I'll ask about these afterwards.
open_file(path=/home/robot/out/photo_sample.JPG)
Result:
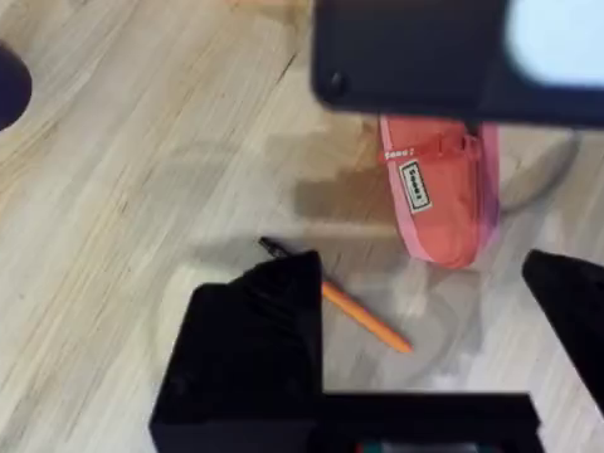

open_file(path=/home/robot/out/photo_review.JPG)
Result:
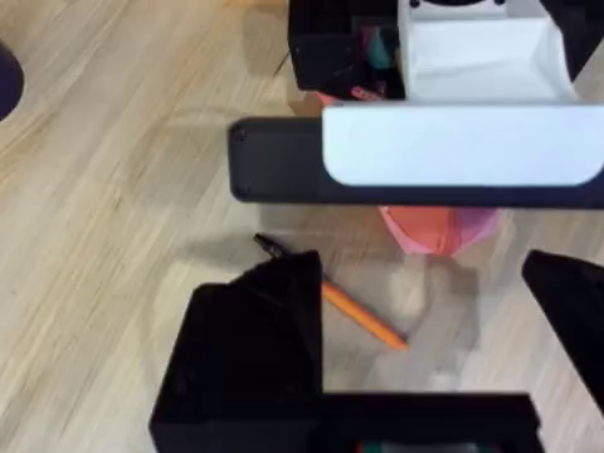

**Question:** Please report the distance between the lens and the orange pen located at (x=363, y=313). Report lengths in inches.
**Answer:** 13.9 inches.

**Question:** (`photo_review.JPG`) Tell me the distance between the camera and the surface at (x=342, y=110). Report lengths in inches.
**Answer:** 5.1 inches.

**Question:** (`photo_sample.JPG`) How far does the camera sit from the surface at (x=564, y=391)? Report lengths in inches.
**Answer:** 14.0 inches.

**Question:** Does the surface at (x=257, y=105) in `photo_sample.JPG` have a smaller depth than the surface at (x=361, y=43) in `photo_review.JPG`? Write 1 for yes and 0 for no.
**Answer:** 0

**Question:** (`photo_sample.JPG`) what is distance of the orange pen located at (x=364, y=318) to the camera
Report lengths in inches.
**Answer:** 13.9 inches.

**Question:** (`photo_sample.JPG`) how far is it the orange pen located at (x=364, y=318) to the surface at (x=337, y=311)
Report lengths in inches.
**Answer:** 0.9 inches.

